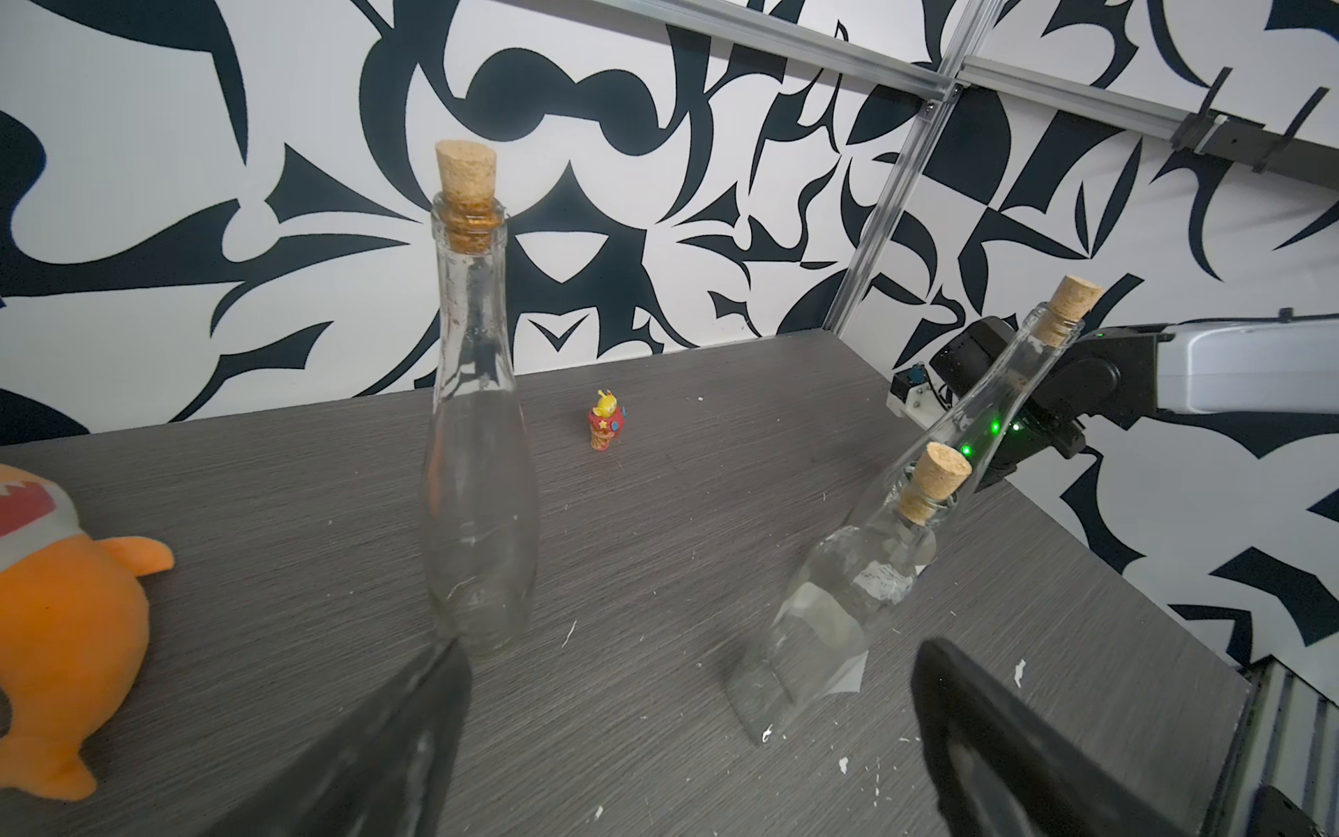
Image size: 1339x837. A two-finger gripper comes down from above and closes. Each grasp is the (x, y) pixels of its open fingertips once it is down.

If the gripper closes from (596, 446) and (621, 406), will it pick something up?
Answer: Yes

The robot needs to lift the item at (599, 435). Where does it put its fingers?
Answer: [[586, 439], [627, 412]]

